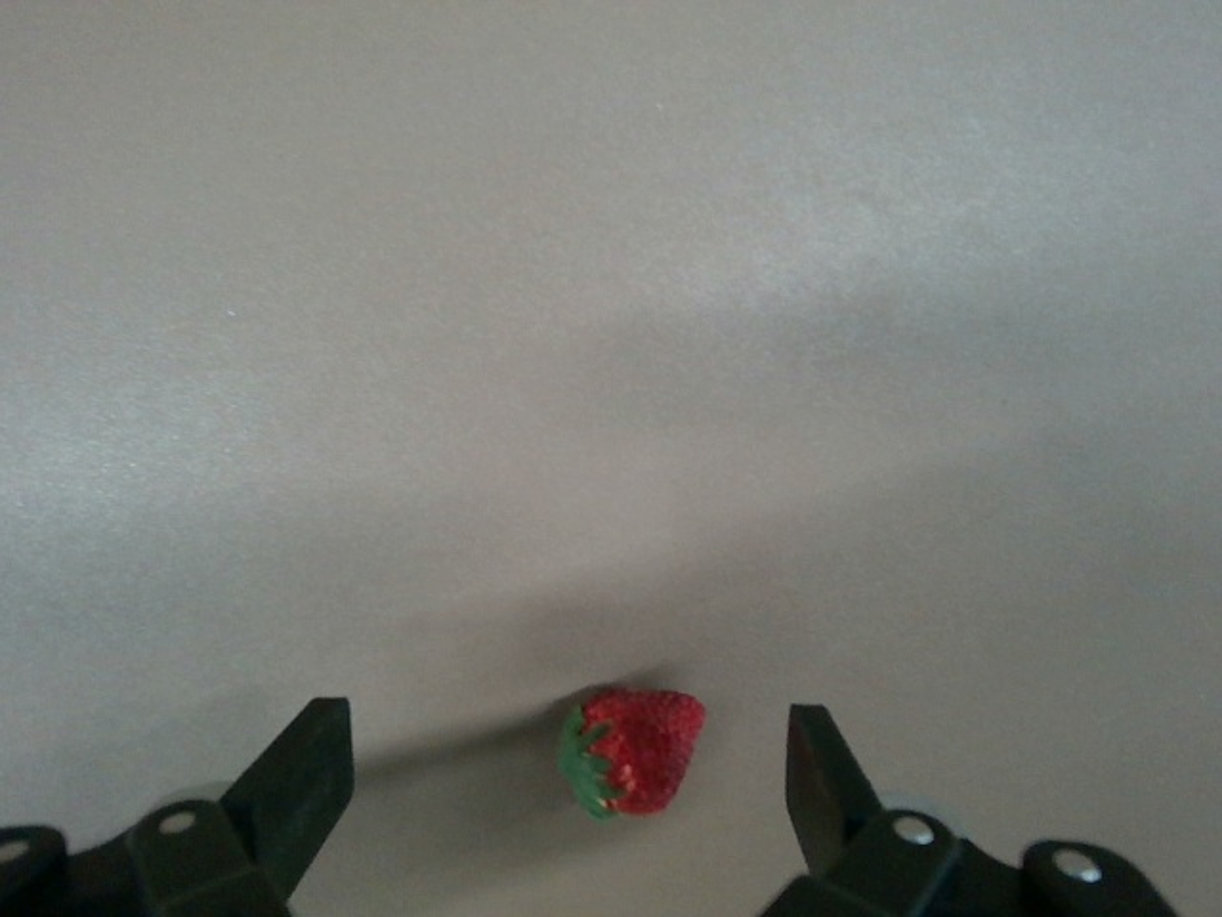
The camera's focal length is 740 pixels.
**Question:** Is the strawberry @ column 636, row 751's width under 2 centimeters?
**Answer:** no

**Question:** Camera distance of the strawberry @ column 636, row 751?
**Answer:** ~178 millimeters

